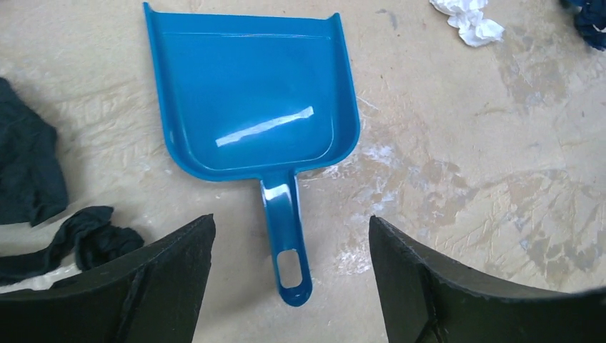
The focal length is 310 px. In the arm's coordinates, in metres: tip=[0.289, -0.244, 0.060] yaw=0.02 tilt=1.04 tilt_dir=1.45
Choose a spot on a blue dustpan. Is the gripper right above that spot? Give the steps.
Blue dustpan: pixel (255, 83)
Going straight down, the gripper lands at: (280, 225)
Error right in the picture: about -0.017 m
Error up in the picture: about 0.091 m
Picture right, in the arm's axes = (cos(yaw), sin(yaw)) = (cos(0.02), sin(0.02)) = (1.000, 0.020)
Picture up, in the arm's axes = (-sin(yaw), cos(yaw)) = (-0.020, 1.000)
Move = error right * picture right + error up * picture up = -0.017 * (1.000, 0.020) + 0.091 * (-0.020, 1.000) = (-0.019, 0.091) m
New position = tip + move = (0.289, -0.244) + (-0.019, 0.091) = (0.270, -0.153) m
Length of the move = sqrt((-0.019)^2 + 0.091^2) = 0.093 m
Lined up (within 0.02 m)? 0.093 >= 0.02, so no
